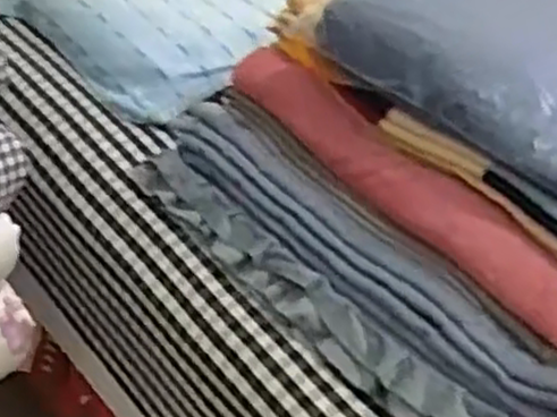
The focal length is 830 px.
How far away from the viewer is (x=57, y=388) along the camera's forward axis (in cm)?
123.3

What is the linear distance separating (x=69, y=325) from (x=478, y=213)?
55.7 cm

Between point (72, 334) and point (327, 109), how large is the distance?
467mm

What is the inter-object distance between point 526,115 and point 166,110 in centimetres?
45.6

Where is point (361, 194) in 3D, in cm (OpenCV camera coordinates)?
(8.1, -1.4, 91.0)

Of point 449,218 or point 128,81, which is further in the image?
point 128,81

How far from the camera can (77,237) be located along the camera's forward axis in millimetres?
1010

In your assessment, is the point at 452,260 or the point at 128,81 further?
the point at 128,81

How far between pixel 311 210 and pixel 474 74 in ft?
0.69

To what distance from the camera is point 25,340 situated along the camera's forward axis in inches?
36.63

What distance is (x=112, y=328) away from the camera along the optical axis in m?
1.02

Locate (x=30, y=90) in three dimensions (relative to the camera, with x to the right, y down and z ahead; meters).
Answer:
(-0.342, -0.165, 1.106)

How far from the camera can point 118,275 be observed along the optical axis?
0.98 metres

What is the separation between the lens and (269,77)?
96.6cm

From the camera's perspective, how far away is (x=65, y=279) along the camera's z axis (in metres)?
1.07

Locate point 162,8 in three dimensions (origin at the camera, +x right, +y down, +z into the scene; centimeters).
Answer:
(-16.8, -28.4, 118.2)

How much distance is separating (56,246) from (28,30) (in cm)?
35.1

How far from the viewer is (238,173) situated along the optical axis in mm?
956

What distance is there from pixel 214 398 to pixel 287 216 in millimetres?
212

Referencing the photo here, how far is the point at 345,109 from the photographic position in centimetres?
92.0
